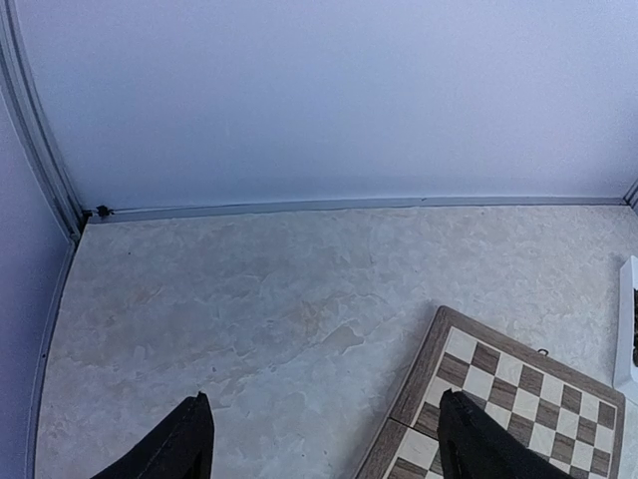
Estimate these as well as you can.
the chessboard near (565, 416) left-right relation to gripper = right
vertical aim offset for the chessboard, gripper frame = 20 centimeters down
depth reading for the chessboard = 28 centimeters
